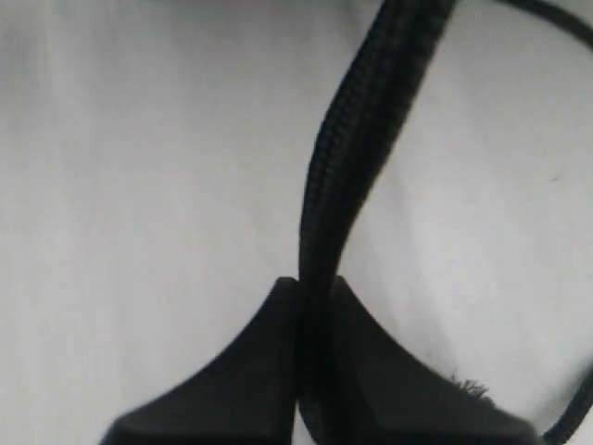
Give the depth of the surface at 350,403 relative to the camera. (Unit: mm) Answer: 62 mm
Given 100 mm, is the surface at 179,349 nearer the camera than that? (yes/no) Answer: no
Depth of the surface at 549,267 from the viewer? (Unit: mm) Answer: 187 mm
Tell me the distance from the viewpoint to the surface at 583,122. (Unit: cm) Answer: 19.5 cm
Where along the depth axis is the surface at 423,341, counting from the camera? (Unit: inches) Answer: 7.5 in
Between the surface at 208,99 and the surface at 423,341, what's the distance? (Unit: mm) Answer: 149 mm
